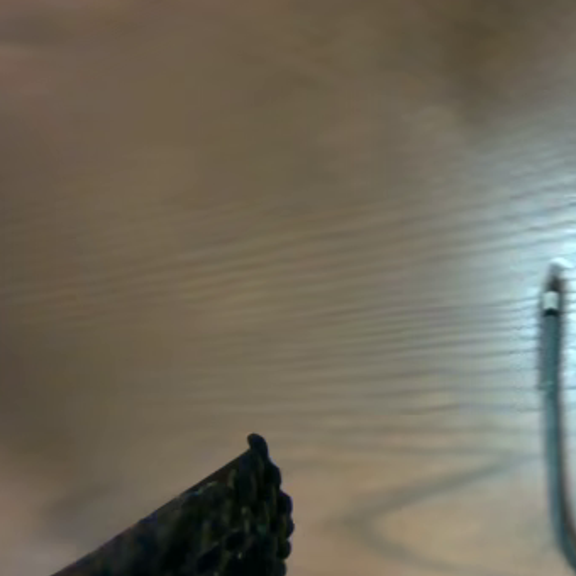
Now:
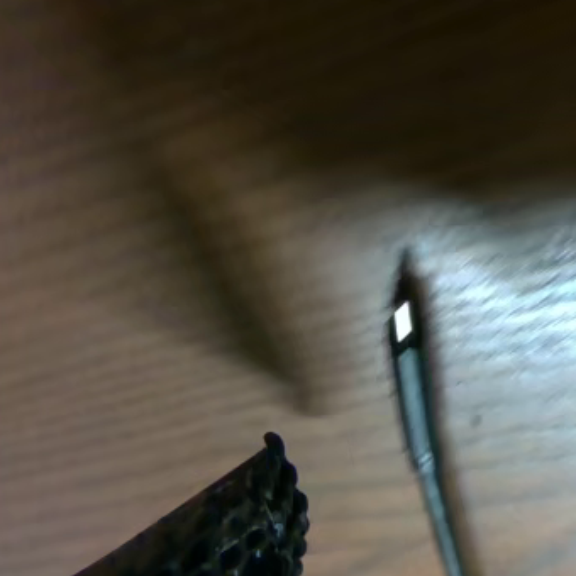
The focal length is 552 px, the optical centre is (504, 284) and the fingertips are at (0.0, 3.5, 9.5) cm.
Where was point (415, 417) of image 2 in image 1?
[547, 365]
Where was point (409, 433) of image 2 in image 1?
[541, 375]
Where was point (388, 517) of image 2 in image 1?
[515, 434]
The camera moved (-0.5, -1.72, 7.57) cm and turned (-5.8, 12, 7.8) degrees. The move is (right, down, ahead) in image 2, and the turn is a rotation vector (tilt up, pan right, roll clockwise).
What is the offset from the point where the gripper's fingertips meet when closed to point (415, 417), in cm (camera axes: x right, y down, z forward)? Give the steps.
Same point in image 1: (547, 365)
Lens distortion: small
Without the rotation = (547, 365) rotated by (5.8, -12, -7.8) degrees = (438, 310)
Shift in y = 310 - 417 = -107 px
Pixels from centre = 310 - 284 = 26 px
Depth = (focal length · move down - pixels from centre · move ahead) / shift = (552 · (-1.72) - 26 · 7.57) / (-107) = (-949.44 - 196.82) / (-107) = -1146.26 / (-107) = 10.7 cm
Right of the camera = (x - centre x) · depth / focal length = (415 - 504) · 10.7 / 552 = -1.7 cm
Down from the camera = (y - centre y) · depth / focal length = (417 - 284) · 10.7 / 552 = 2.6 cm
Offset = (right, down, depth) - fingertips = (-1.7, 2.6, 10.7) - (0.0, 3.5, 9.5) = (-1.7, -0.9, 1.2) cm
Between the fingers? maybe
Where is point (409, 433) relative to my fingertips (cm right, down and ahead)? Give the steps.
Same point in image 1: (541, 375)
Lens distortion: small
Without the rotation = (541, 375) rotated by (5.8, -12, -7.8) degrees = (434, 321)
Shift in y = 321 - 433 = -112 px
Pixels from centre = 321 - 284 = 37 px
Depth = (focal length · move down - pixels from centre · move ahead) / shift = (552 · (-1.72) - 37 · 7.57) / (-112) = (-949.44 - 280.09) / (-112) = -1229.53 / (-112) = 11.0 cm
Right of the camera = (x - centre x) · depth / focal length = (409 - 504) · 11.0 / 552 = -1.9 cm
Down from the camera = (y - centre y) · depth / focal length = (433 - 284) · 11.0 / 552 = 3.0 cm
Offset = (right, down, depth) - fingertips = (-1.9, 3.0, 11.0) - (0.0, 3.5, 9.5) = (-1.9, -0.5, 1.5) cm
Between the fingers? no
